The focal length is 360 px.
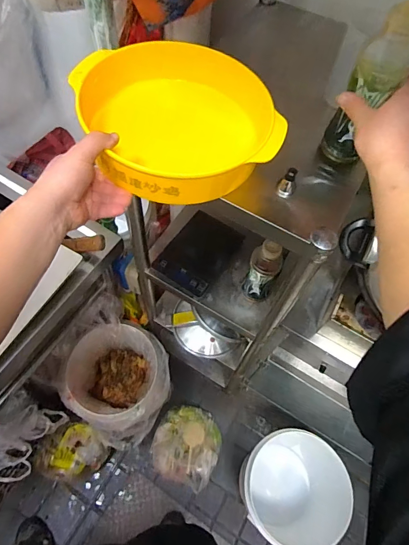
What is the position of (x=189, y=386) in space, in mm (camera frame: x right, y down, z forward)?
(-65, 482, 1563)

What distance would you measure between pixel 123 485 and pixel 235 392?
56.5 centimetres

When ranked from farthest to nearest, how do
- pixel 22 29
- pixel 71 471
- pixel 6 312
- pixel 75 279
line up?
pixel 71 471, pixel 22 29, pixel 75 279, pixel 6 312

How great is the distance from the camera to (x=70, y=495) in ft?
4.731

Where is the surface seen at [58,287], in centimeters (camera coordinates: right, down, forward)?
(-34.6, 3.4, 85.3)

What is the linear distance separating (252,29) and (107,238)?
634 millimetres

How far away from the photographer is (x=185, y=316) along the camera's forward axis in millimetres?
1261

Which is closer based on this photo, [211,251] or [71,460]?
[211,251]

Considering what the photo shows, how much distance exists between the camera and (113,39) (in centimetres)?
64.7

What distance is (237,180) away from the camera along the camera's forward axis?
1.714ft

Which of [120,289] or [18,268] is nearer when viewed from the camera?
[18,268]

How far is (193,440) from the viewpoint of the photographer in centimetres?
141.4

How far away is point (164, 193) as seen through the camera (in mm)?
491

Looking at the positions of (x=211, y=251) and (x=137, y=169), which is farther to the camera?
(x=211, y=251)

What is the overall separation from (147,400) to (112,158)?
0.937m

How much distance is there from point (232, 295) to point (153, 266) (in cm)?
22.0

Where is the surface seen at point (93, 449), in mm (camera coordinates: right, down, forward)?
(-403, 641, 1338)

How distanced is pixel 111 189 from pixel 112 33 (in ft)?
1.145

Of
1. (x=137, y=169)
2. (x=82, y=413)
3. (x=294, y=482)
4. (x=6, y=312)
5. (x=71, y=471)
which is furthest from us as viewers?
(x=294, y=482)

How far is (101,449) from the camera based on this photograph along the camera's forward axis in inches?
53.30

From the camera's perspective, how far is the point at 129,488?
143.7 cm

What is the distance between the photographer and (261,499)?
5.013ft

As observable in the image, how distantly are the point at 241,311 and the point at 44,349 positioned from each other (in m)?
0.610
